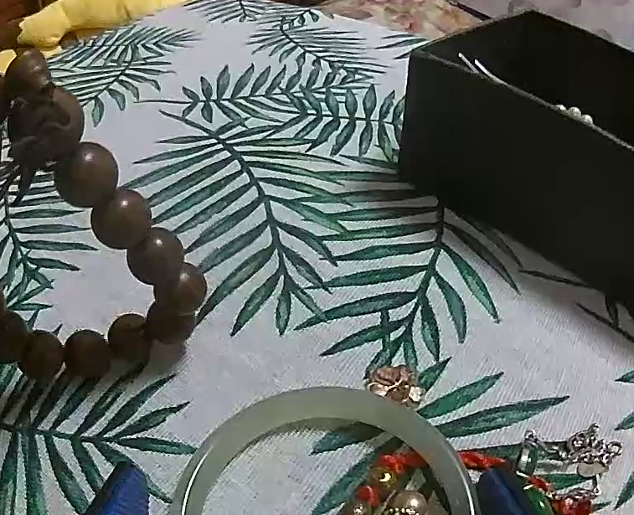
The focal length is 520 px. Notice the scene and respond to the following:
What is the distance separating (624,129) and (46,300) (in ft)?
0.899

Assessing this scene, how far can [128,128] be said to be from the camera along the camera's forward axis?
9.32 inches

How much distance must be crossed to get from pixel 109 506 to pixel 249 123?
0.190m

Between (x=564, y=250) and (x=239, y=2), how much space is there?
345mm

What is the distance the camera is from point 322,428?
0.421ft

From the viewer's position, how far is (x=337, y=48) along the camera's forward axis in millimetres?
316

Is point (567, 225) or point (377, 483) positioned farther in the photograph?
point (567, 225)

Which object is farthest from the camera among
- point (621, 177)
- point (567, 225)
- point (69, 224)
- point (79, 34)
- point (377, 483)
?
point (79, 34)

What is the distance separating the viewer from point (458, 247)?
0.180 meters

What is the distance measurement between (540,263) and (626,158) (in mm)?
55

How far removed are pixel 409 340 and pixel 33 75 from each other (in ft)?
0.394

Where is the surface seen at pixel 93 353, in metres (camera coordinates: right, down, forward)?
(-0.063, 0.025, 0.133)

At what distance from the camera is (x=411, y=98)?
0.180 metres

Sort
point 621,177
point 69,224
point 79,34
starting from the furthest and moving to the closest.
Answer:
point 79,34 > point 69,224 > point 621,177

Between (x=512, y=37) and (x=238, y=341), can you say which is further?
(x=512, y=37)

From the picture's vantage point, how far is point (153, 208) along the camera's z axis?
191mm

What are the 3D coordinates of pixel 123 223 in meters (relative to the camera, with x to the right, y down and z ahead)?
(-0.041, -0.008, 0.105)

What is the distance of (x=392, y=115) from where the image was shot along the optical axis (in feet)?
0.819

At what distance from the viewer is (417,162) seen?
0.643ft

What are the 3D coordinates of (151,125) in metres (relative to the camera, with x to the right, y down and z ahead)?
(-0.080, -0.067, 0.239)

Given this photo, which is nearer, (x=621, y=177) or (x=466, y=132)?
(x=621, y=177)

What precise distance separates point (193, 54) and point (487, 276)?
9.34 inches

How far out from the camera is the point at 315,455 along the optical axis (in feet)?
0.402
